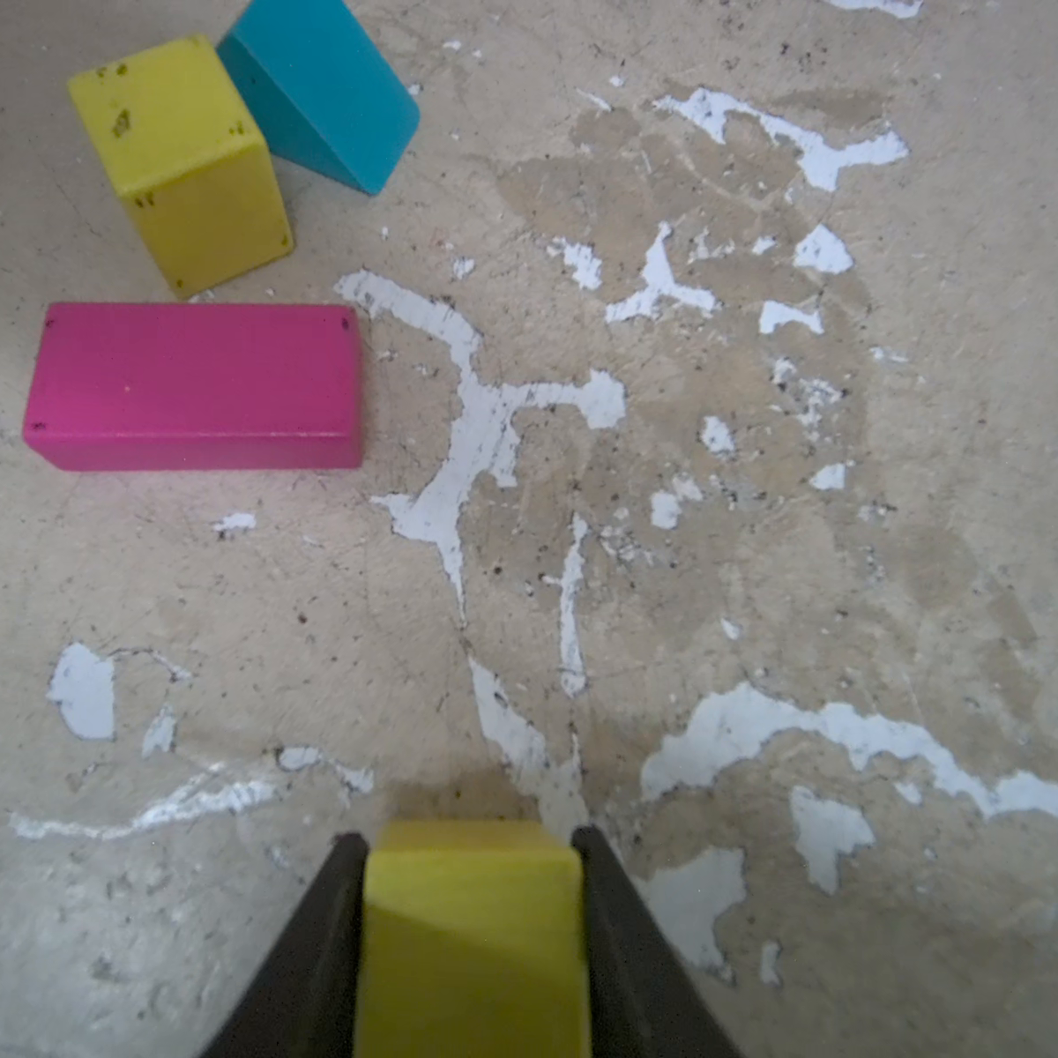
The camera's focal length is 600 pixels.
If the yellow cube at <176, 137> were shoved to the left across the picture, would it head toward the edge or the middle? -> the edge
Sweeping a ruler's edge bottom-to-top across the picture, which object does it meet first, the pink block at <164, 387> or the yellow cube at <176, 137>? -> the pink block
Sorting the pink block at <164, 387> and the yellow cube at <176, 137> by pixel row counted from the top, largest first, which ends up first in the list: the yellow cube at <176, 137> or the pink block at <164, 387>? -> the pink block
